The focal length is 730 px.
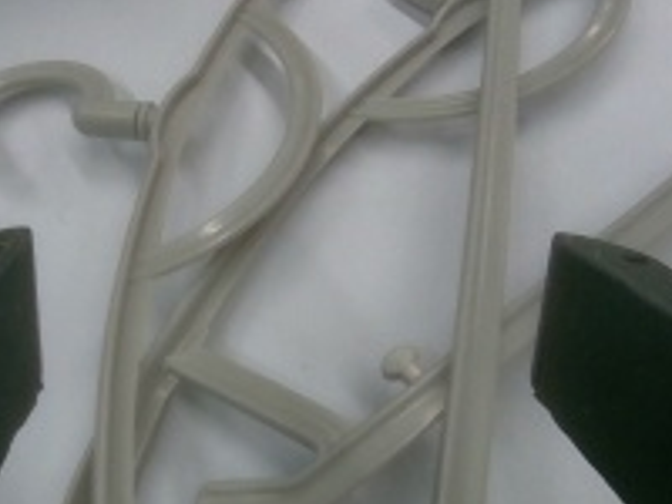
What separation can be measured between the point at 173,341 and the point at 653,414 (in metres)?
0.14

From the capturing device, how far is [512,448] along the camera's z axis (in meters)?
0.19

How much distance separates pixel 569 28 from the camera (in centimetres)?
26.8

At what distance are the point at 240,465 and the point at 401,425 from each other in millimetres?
45

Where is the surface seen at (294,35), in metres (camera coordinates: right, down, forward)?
(-0.015, -0.077, 0.257)

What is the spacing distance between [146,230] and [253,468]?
75 mm

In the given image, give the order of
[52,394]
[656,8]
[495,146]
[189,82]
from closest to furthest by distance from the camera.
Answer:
[52,394]
[495,146]
[189,82]
[656,8]

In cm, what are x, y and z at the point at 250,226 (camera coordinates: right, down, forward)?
(-2.6, -0.8, 21.9)

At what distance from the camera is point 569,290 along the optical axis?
0.10m

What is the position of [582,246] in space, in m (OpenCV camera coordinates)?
(0.030, -0.001, 0.098)

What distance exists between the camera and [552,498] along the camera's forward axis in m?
0.18

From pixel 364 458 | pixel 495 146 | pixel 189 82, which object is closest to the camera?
pixel 364 458

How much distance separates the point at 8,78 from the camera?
258 mm

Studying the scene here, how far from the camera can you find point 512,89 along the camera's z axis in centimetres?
23.3

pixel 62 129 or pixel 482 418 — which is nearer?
pixel 482 418

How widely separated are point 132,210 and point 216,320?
51 millimetres

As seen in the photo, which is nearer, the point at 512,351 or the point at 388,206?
the point at 512,351

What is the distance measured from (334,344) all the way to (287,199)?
0.159 feet

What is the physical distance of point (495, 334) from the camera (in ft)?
0.60

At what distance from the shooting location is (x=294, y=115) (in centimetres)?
23.1

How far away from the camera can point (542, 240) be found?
8.74 inches

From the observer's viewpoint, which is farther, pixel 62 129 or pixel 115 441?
pixel 62 129
